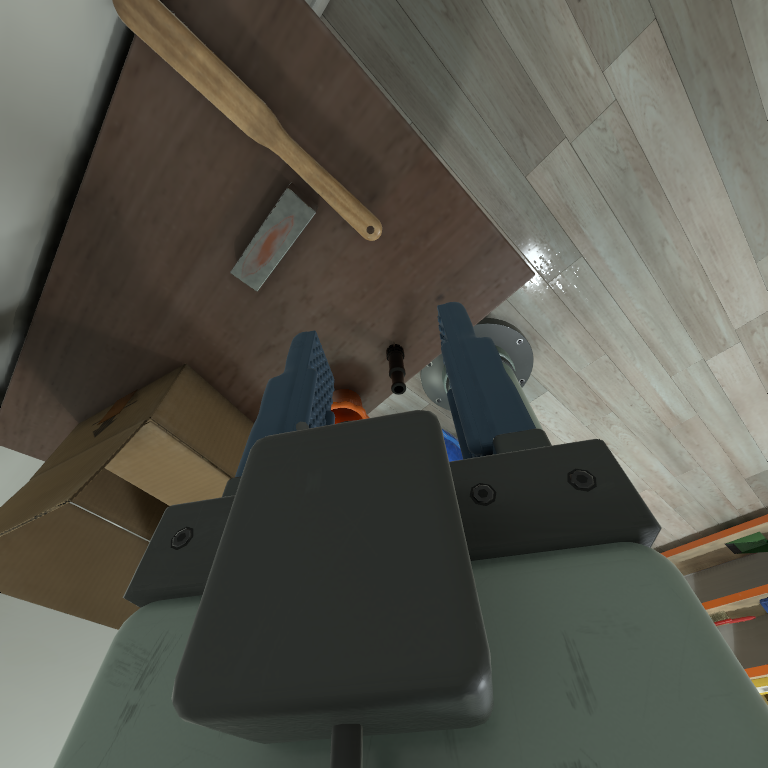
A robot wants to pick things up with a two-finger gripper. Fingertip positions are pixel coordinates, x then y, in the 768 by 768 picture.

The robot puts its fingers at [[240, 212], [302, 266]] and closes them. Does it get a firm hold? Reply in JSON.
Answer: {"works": true}

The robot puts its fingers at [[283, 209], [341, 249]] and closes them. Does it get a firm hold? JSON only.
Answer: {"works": false, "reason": "finger_hits_object"}

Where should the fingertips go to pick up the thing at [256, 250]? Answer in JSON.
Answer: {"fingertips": [[252, 220], [296, 254]]}

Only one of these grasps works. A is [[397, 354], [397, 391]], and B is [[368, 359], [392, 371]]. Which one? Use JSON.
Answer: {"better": "A", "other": "finger_hits_object"}

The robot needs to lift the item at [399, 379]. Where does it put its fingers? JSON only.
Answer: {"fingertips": [[382, 374], [412, 371]]}

